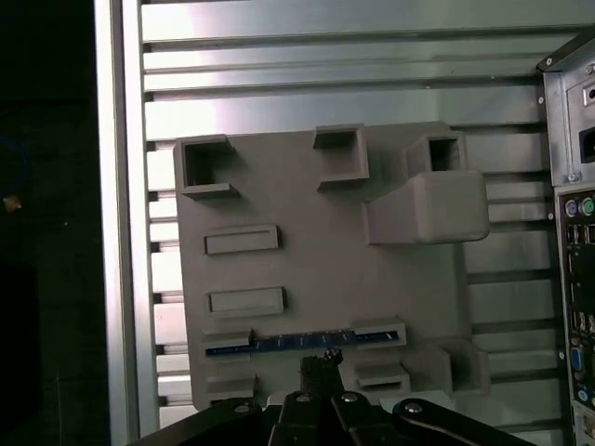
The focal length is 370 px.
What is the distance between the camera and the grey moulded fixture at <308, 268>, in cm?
28 cm
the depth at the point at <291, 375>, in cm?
28 cm
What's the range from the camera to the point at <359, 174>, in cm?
25 cm
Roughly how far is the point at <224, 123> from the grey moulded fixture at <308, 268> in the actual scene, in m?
0.13 m
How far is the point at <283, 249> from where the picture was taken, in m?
0.28 m
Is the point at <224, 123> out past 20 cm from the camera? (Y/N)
Y
